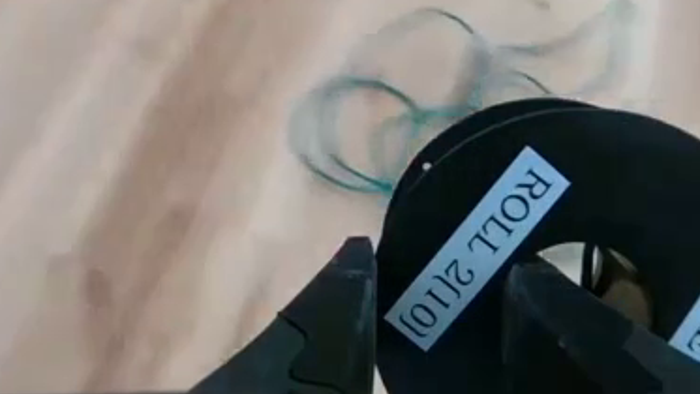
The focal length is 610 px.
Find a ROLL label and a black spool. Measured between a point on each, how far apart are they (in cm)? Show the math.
ROLL label: pixel (530, 188), depth ~ 10.1 cm
Black spool: pixel (659, 201), depth ~ 10.2 cm
Offset across the image ~ 2.2 cm
Depth offset = 10.2 - 10.1 = 0.1 cm
Total distance = sqrt(offset across the image**2 + depth offset**2) = sqrt(2.2**2 + 0.1**2) = 2.2 cm
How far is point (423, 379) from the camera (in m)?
0.102
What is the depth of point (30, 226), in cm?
32.7
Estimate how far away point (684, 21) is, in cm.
46.5
